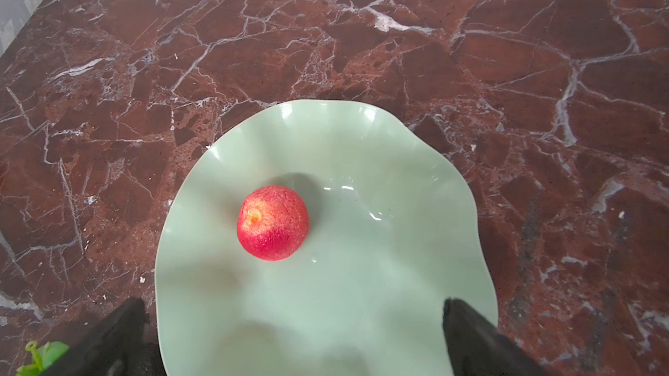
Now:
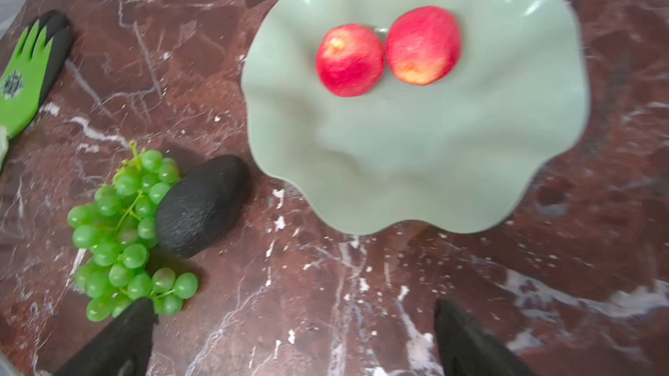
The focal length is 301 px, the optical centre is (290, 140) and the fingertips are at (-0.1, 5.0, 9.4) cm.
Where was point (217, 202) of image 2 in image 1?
out of view
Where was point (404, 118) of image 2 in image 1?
[335, 279]
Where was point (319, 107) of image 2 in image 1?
[245, 268]
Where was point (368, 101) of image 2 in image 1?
[297, 259]
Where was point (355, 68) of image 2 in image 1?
[275, 239]
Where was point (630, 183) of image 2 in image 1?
[559, 355]
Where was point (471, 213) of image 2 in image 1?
out of view
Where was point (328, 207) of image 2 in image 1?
out of view
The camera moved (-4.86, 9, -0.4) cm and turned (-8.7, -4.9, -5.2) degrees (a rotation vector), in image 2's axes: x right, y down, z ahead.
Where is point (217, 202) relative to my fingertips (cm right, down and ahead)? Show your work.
In image 1: out of view, so can't triangulate
Depth ≈ 24.0 cm
Right of the camera ≈ -5.7 cm
Down from the camera ≈ 4.7 cm
From the fingertips = (right, down, depth) − fingertips = (-5.7, 4.7, 24.0) − (-0.1, 5.0, 9.4) = (-5.6, -0.3, 14.6) cm
Would the fingertips close on that exact spot? no
